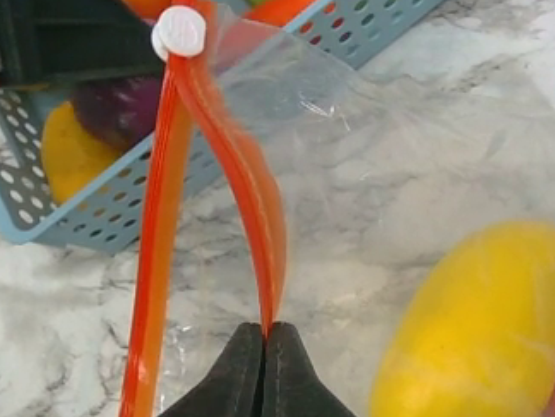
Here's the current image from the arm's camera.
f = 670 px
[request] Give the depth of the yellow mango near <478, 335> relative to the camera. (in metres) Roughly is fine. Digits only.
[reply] 0.24
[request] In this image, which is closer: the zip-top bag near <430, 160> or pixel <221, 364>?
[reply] pixel <221, 364>
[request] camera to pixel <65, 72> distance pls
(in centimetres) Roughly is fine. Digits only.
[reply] 29
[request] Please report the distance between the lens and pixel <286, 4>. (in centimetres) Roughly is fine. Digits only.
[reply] 37
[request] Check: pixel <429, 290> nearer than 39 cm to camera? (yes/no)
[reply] yes
